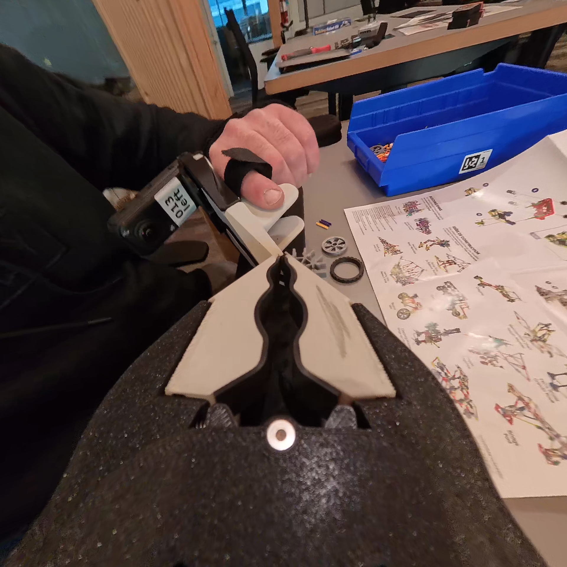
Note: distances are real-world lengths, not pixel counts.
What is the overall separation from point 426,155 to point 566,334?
28.5cm

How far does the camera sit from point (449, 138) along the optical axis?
345 millimetres

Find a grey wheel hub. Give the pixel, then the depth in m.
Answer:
[334,246], 0.357 m

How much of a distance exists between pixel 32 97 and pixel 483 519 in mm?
457

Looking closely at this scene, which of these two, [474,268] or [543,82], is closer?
[474,268]

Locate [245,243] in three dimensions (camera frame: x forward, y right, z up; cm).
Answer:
(16.5, -2.6, 2.8)

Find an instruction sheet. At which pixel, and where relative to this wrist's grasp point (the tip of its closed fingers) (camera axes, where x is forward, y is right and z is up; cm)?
(460, 307), offset (9.9, 18.7, -4.0)

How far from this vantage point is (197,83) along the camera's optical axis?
585 mm

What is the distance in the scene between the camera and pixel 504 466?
0.17 metres

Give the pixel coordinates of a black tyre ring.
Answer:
(346, 269)

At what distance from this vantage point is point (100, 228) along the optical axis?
0.946 feet

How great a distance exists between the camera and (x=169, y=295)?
330mm

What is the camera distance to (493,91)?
468 mm

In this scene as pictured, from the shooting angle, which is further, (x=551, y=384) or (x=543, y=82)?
(x=543, y=82)

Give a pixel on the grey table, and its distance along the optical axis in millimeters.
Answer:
(325, 196), 458 millimeters

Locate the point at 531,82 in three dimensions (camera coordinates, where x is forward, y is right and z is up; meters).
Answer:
(0.402, 0.419, 0.340)

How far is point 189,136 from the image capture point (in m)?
0.36

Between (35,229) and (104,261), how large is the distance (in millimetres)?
65

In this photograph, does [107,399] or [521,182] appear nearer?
[107,399]

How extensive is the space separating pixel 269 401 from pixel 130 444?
0.18 metres

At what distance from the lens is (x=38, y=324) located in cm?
21.9
